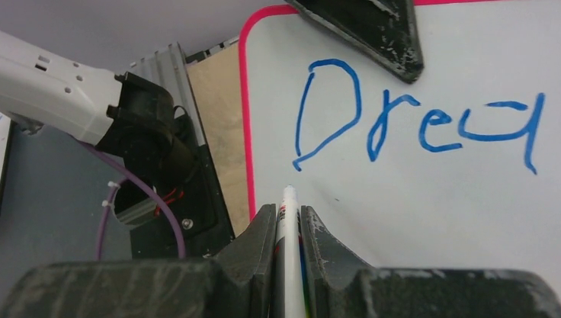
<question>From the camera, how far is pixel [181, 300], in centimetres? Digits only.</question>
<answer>3.3</answer>
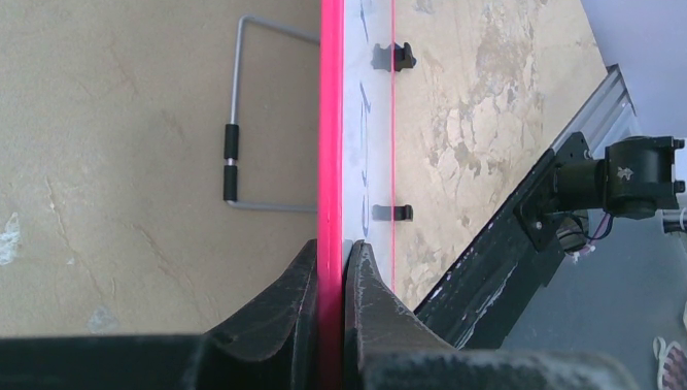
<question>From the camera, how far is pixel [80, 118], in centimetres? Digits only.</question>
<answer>28.6</answer>
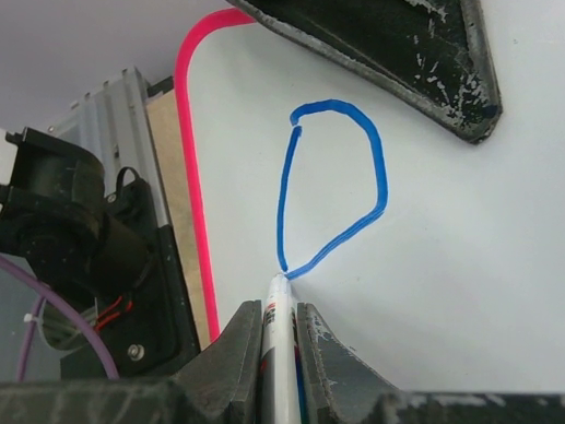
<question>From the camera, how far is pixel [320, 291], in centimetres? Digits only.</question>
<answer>17.5</answer>
